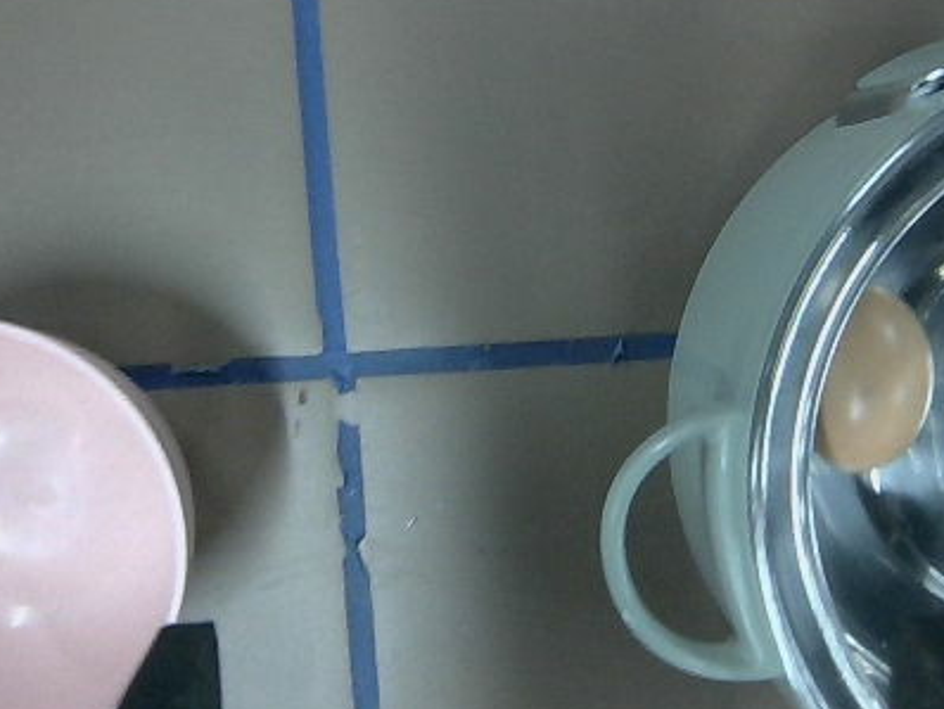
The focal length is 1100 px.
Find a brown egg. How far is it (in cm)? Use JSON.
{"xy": [874, 401], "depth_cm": 32.6}
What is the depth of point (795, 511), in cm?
27.9
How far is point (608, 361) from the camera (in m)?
0.408
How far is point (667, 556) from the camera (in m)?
0.409
